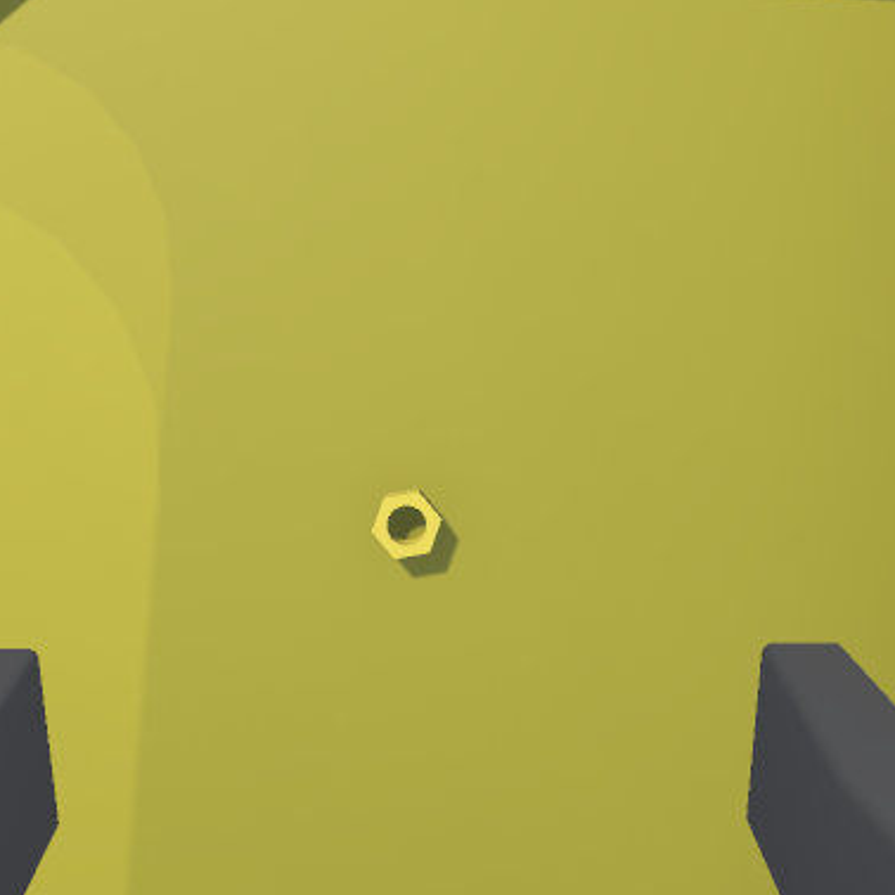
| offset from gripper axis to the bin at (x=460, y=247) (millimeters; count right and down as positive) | [8, -31] |
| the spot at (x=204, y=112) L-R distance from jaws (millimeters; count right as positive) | -33 |
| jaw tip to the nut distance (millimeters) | 66 |
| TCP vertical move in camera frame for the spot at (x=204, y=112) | up |
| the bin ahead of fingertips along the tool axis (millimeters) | 83 |
